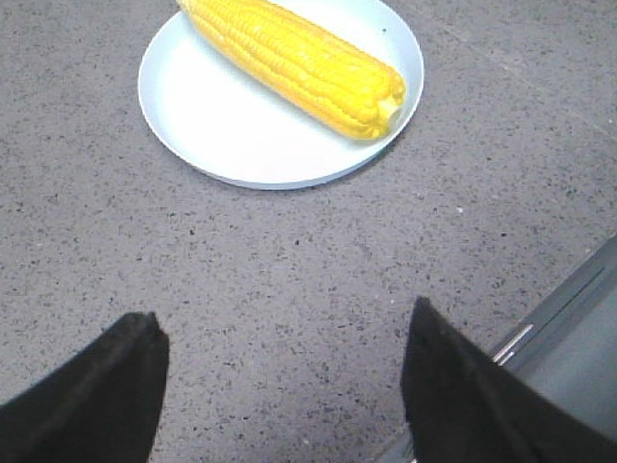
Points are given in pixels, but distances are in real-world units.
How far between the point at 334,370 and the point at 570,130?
21.2 centimetres

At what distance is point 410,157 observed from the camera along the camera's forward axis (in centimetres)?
37.7

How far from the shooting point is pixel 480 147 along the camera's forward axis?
1.244ft

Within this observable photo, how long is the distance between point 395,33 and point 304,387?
0.246 metres

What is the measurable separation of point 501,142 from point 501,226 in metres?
0.061

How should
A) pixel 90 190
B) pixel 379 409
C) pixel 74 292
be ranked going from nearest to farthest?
1. pixel 379 409
2. pixel 74 292
3. pixel 90 190

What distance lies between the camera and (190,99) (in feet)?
1.310

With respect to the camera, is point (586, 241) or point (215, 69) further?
point (215, 69)

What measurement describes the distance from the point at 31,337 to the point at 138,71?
19.8cm

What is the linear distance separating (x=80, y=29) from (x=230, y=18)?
138mm

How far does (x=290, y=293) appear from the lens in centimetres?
33.1

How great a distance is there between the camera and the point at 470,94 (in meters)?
0.403

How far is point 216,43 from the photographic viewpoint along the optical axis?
0.392 m

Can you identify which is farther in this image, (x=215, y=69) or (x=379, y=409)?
(x=215, y=69)

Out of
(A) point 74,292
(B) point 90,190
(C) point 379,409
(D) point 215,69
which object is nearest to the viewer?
(C) point 379,409

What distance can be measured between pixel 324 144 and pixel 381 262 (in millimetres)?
87

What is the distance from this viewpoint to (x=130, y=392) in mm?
101

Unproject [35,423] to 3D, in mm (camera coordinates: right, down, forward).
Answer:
(-34, 24, 76)

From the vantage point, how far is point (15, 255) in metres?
0.348

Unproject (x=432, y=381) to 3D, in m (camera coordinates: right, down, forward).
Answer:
(0.022, 0.026, 0.110)

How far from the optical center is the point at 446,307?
1.066 feet

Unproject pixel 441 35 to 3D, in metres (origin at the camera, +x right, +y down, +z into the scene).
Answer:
(0.093, -0.138, 0.432)

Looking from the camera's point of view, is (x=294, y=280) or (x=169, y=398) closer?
(x=169, y=398)
